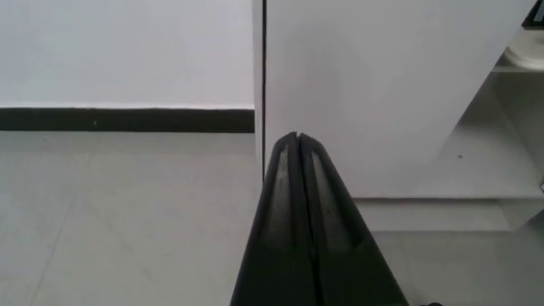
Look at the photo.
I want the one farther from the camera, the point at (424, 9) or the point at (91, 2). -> point at (91, 2)
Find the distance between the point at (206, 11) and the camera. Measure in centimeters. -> 50.2
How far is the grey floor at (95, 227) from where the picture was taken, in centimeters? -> 55.5
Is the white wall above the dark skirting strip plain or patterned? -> Plain
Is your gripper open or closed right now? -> Closed
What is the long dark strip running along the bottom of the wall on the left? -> It is a black baseboard where the wall meets the floor.
